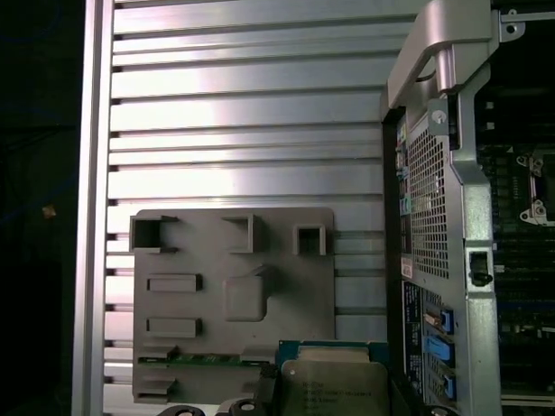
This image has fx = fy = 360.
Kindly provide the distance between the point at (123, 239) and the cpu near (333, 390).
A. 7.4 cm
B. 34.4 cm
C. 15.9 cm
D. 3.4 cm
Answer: B
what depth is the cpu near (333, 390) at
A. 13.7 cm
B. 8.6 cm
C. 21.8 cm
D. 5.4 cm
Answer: A
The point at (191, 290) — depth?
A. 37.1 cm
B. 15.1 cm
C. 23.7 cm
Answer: A
